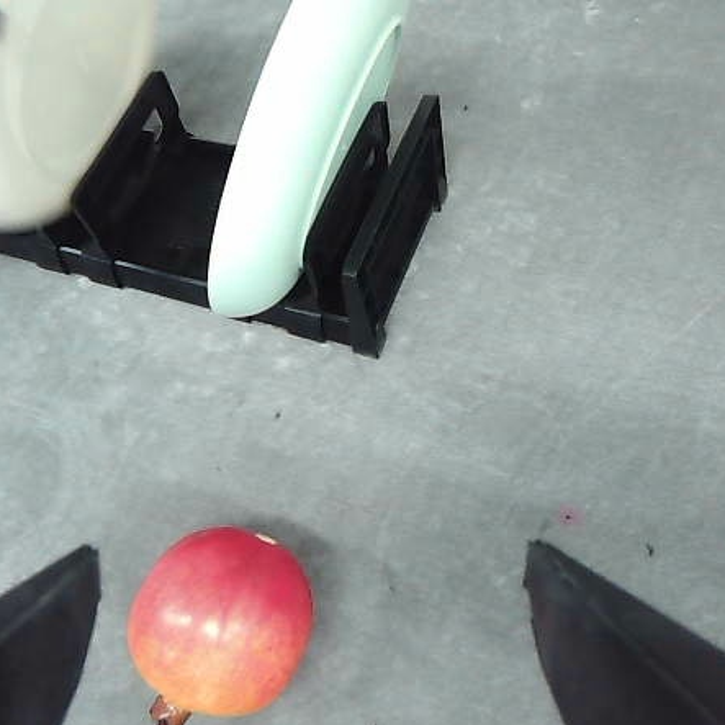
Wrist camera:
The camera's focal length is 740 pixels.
The width of the pomegranate is 8 cm.
